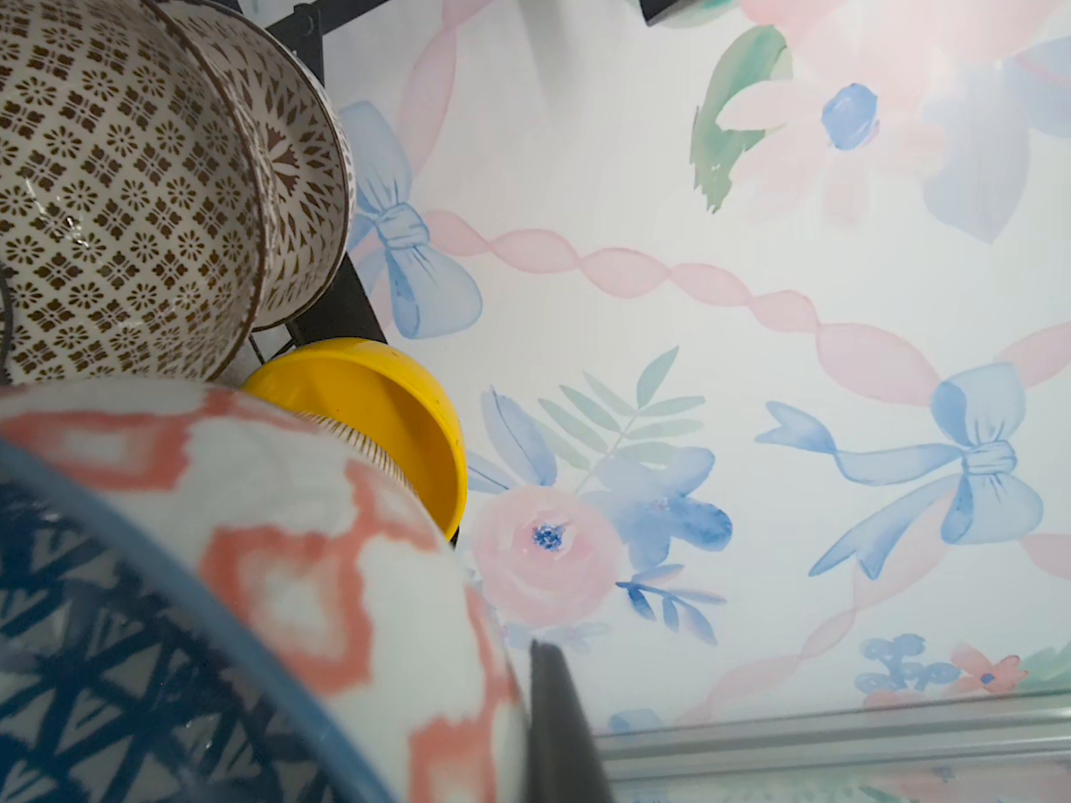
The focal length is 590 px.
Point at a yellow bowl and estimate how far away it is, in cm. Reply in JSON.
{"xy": [356, 382], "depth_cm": 26.9}
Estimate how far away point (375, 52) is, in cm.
31.6
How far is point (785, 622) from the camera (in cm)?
47.7
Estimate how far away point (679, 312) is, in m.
0.366
